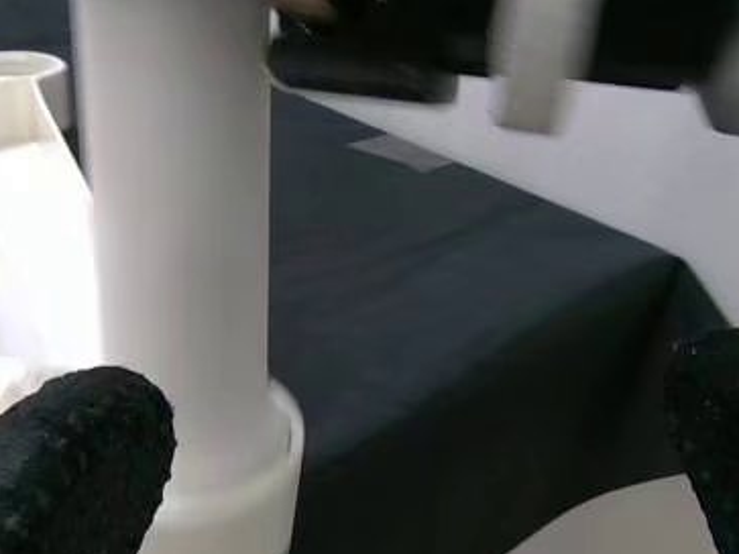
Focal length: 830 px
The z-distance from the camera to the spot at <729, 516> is 84mm.
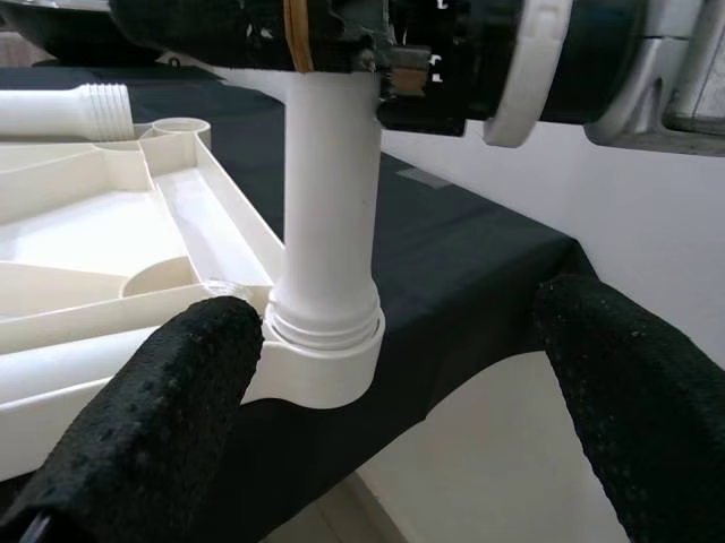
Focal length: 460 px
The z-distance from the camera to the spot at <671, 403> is 64mm.
